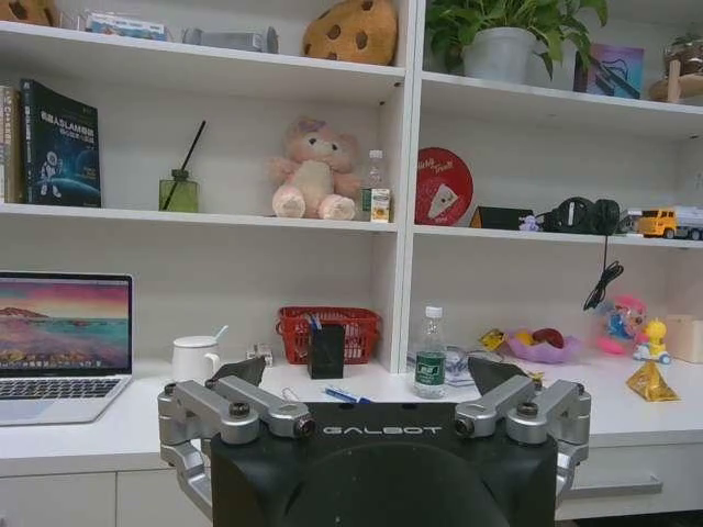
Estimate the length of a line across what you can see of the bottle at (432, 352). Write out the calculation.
Real size ≈ 5.3 cm
Edge pixels: (417, 352), (445, 352)
Apparent size = 445 - 417 = 28 px
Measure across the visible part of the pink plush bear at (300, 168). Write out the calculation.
Real size ≈ 21.4 cm
Edge pixels: (269, 168), (353, 168)
Apparent size = 353 - 269 = 84 px
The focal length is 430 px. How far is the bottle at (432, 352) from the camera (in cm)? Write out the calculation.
Distance from the camera = focal length * real size / apparent size = 430 * 5.3 / 28 = 81.4 cm
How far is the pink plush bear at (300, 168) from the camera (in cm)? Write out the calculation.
Distance from the camera = focal length * real size / apparent size = 430 * 21.4 / 84 = 109.5 cm
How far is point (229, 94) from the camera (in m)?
1.103
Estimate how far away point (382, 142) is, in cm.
113.0
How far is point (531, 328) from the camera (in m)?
1.305
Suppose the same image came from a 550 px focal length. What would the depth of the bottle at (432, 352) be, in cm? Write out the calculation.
Distance from the camera = focal length * real size / apparent size = 550 * 5.3 / 28 = 104.1 cm
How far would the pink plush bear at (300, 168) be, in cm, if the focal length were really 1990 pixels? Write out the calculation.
Distance from the camera = focal length * real size / apparent size = 1990 * 21.4 / 84 = 507.0 cm
